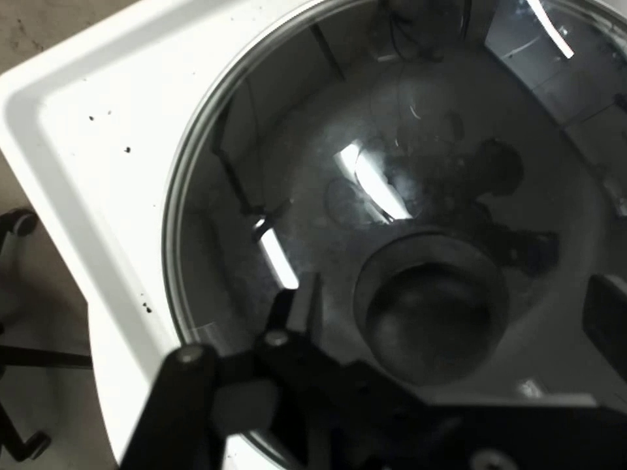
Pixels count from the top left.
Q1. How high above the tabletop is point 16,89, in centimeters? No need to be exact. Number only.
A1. 2

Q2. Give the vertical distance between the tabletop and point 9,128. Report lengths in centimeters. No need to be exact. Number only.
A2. 2

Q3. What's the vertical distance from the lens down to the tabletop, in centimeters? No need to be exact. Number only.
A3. 30

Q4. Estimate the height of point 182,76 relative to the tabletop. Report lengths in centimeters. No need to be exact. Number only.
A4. 0

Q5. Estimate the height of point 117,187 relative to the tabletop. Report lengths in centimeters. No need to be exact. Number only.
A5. 0

